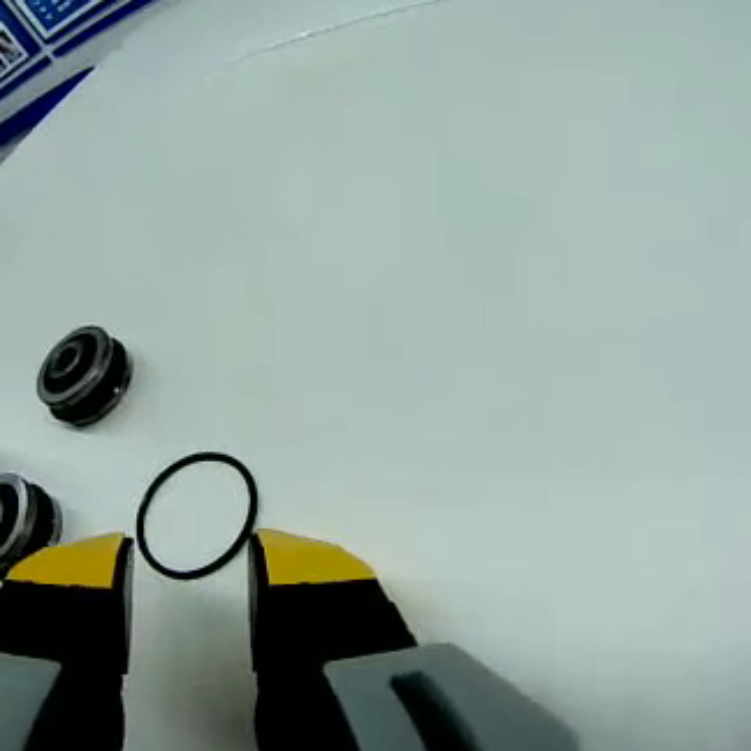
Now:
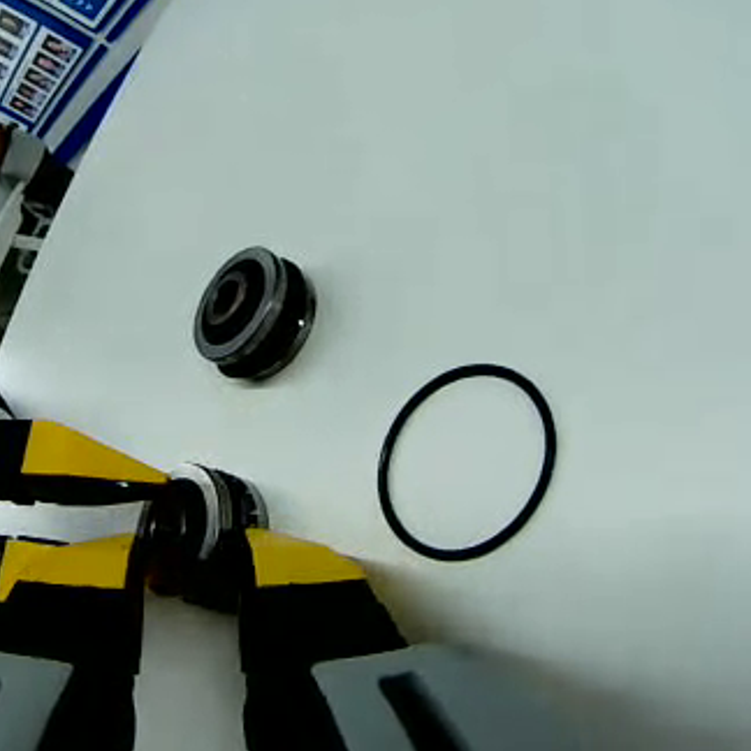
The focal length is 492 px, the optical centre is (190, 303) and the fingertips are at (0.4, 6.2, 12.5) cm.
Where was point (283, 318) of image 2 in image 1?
[103, 384]
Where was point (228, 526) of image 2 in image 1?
[29, 530]
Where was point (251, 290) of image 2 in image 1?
[84, 358]
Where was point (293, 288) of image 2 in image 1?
[115, 364]
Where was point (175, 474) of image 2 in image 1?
[0, 478]
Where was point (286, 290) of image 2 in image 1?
[109, 364]
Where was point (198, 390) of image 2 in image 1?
[30, 422]
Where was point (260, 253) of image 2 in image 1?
[97, 332]
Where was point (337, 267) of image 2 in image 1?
[149, 356]
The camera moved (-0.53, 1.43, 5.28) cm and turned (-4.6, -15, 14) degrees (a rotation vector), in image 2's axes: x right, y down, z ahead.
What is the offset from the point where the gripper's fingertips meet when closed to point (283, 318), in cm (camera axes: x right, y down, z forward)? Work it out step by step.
In image 1: (103, 384)
Lens distortion: too large to triangulate
Estimated depth: about 14.6 cm
Right of the camera = (x - centre x) * depth / focal length = (283 - 190) * 14.6 / 492 = 2.8 cm
Down from the camera = (y - centre y) * depth / focal length = (318 - 303) * 14.6 / 492 = 0.4 cm
Offset = (right, down, depth) - fingertips = (2.8, 0.4, 14.6) - (0.4, 6.2, 12.5) = (2.4, -5.8, 2.1) cm
Would the fingertips close on that exact spot? no
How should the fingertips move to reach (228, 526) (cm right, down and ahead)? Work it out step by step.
In image 1: (29, 530)
Lens distortion: too large to triangulate
Estimated depth: about 11.8 cm
Right of the camera: about 1.0 cm
Down from the camera: about 5.8 cm
Offset = (right, down, depth) - fingertips = (1.0, 5.8, 11.8) - (0.4, 6.2, 12.5) = (0.6, -0.4, -0.7) cm
Would the fingertips close on that exact spot? yes
